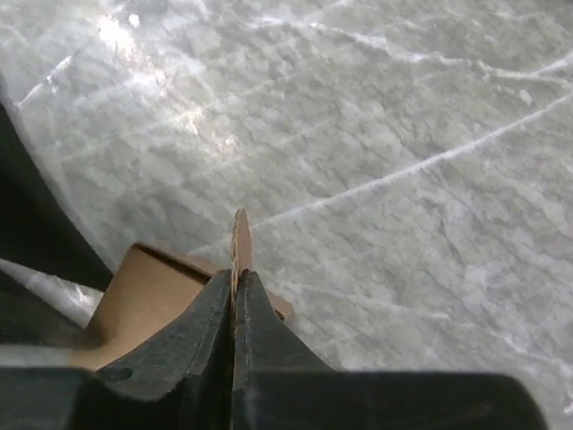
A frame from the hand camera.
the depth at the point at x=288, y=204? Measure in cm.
28.3

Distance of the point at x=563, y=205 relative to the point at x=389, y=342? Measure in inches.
5.0

